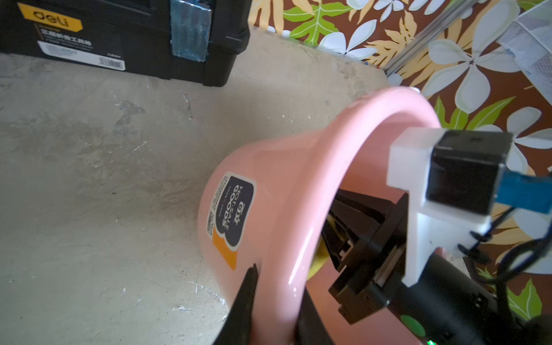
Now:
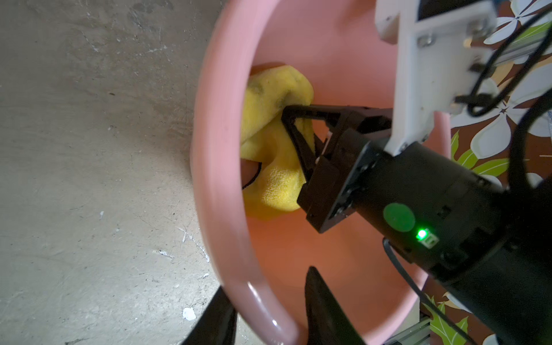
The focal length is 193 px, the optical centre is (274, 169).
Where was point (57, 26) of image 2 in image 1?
[66, 162]
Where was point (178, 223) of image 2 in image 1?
[188, 278]
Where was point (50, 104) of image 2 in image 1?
[71, 218]
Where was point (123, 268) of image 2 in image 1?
[151, 332]
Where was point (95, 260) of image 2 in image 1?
[127, 331]
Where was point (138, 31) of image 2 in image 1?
[123, 139]
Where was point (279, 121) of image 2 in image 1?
moved
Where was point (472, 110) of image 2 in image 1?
moved
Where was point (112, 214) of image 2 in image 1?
[133, 287]
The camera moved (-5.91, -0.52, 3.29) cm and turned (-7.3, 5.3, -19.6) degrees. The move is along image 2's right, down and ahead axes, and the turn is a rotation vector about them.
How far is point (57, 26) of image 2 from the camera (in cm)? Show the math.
In image 1: (66, 162)
Lens distortion: small, but non-square pixels can throw off triangulation
Depth: about 17.4 cm
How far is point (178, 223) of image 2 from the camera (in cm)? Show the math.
In image 1: (188, 278)
Lens distortion: small, but non-square pixels can throw off triangulation
Depth: about 21.9 cm
